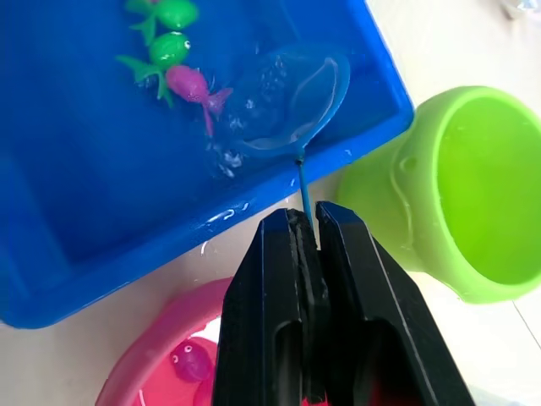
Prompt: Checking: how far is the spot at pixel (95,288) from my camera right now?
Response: 10.7 cm.

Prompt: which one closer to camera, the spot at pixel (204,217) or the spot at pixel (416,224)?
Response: The spot at pixel (204,217).

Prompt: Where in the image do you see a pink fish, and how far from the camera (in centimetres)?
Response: (191,86), 17.6 cm

